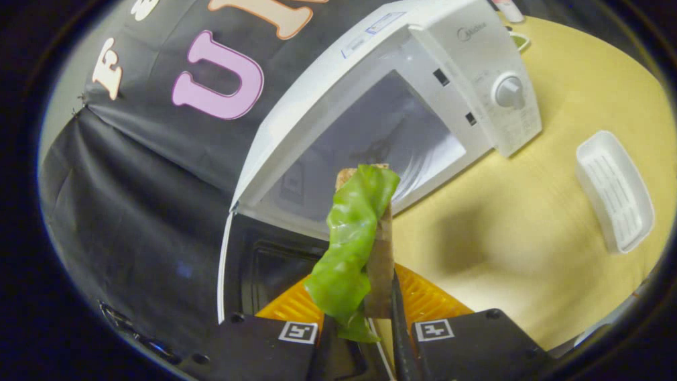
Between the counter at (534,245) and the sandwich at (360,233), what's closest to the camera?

the sandwich

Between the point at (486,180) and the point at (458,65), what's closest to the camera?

the point at (458,65)

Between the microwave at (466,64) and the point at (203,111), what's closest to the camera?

the microwave at (466,64)

